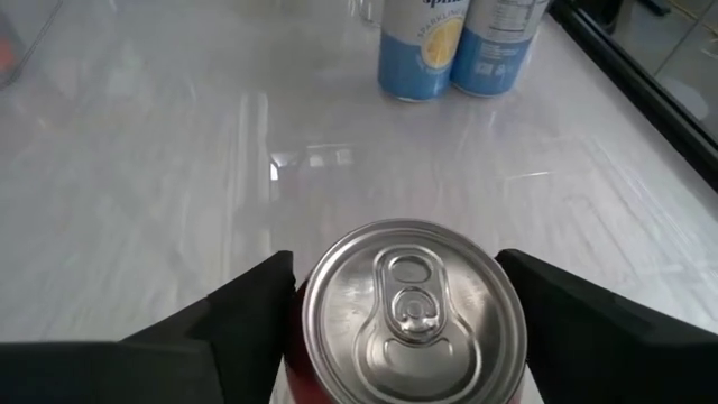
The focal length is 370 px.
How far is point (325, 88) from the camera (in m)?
0.293
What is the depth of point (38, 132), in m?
0.252
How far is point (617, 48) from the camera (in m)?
0.346
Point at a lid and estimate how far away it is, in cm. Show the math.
Location: (412, 314)
Edge pixels: (303, 312), (521, 310)
Span in pixels = sqrt((521 - 303)^2 + (312 - 310)^2) = 218 px
Actual span ≈ 5.1 cm
Distance from the camera = focal length * actual span / span in pixels = 370 * 5.1 / 218 = 8.7 cm
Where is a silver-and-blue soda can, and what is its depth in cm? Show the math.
Location: (422, 23)
Edge pixels: (381, 46), (455, 51)
Span in pixels = sqrt((455 - 381)^2 + (51 - 46)^2) = 74 px
Actual span ≈ 5.6 cm
Distance from the camera = focal length * actual span / span in pixels = 370 * 5.6 / 74 = 28.0 cm
